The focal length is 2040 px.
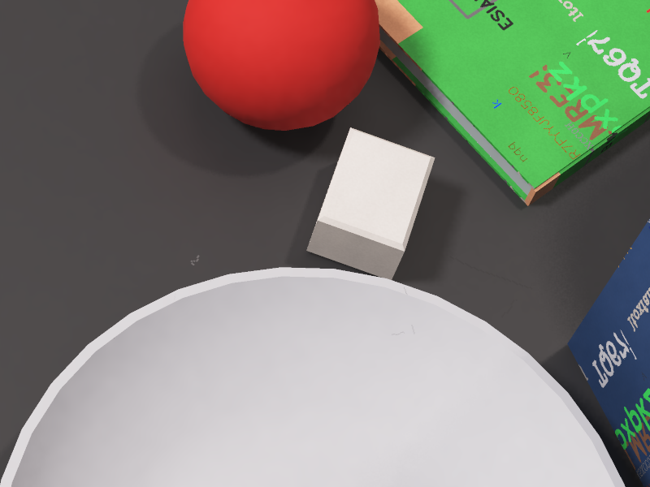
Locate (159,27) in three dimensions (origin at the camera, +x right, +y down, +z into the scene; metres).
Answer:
(-0.055, -0.072, 0.675)

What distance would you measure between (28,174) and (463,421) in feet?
0.514

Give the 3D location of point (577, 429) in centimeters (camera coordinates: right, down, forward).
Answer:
(7.4, 5.4, 59.5)

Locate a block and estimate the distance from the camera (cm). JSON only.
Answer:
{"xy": [370, 204], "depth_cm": 63.0}

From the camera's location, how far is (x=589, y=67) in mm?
686

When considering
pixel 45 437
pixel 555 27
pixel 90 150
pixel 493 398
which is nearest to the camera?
pixel 45 437

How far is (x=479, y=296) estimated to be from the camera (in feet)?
2.125

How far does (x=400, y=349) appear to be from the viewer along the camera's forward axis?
2.003 ft

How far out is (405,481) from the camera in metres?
0.608

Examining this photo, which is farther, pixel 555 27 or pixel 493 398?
pixel 555 27

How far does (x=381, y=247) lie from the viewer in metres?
0.628

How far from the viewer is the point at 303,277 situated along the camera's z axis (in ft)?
1.974

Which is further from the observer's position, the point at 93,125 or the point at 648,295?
the point at 93,125

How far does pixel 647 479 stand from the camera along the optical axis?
62.1cm

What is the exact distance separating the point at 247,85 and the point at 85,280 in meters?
0.078

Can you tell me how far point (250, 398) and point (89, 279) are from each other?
6.4cm

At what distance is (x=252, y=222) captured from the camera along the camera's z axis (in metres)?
0.645

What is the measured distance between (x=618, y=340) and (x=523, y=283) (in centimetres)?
5.0
